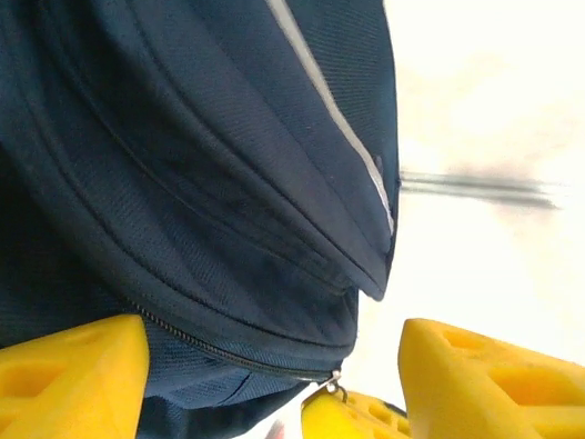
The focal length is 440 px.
distance from camera to the point at (437, 75):
62.2 centimeters
the point at (379, 436) range from camera:
17.5 centimeters
closest to lens, the point at (431, 403) or the point at (517, 51):
the point at (431, 403)
farther from camera (the point at (110, 437) vs the point at (508, 157)):
the point at (508, 157)
the point at (517, 51)–the point at (379, 436) distance:
53.2 centimeters
the point at (131, 389) depth (from camera):
8.6 centimeters
